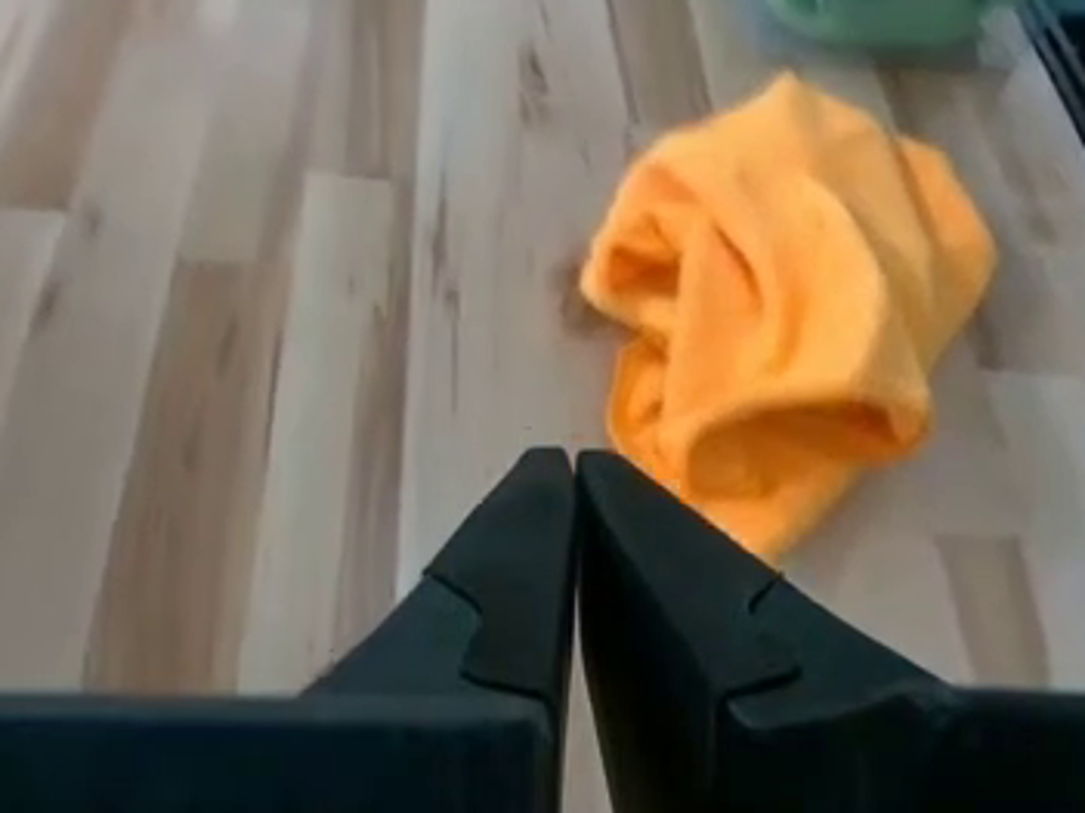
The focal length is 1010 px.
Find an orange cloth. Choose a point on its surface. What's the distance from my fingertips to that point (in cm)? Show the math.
Where the fingertips would meet: pixel (582, 502), depth ≈ 11.0 cm
Orange cloth: pixel (792, 304), depth ≈ 34.9 cm
Ahead = object depth - fingertip depth = 34.9 - 11.0 = 23.9 cm
Right of the fingertips ≈ 9.6 cm
Down from the fingertips ≈ -2.7 cm
Total distance = √(ahead² + right² + down²) = √(23.9² + 9.6² + (-2.7)²) = 25.9 cm
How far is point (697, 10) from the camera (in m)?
0.50
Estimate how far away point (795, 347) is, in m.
0.34
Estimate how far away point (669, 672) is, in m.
0.07
